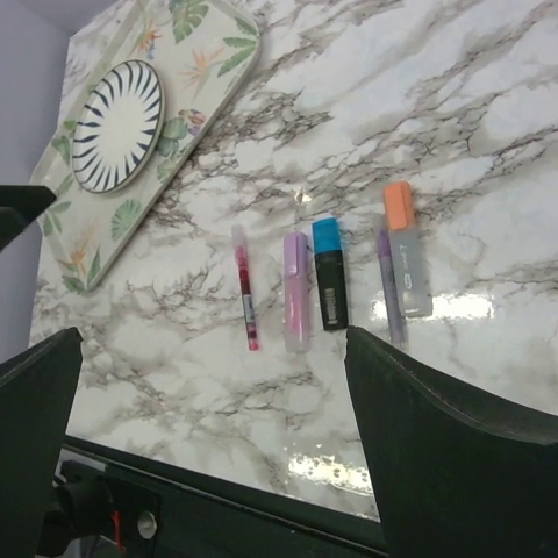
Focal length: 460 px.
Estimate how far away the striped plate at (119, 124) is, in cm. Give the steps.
Physical size ≈ 20.0 cm
Edge pixels: (97, 192), (141, 61)
Apparent size = √((141 − 97)² + (192 − 61)²) = 138 px
Distance = focal length × physical size ÷ apparent size = 460 × 20.0 ÷ 138 = 66.7 cm
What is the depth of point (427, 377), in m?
0.099
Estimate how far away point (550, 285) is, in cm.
32.8
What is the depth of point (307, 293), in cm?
44.7
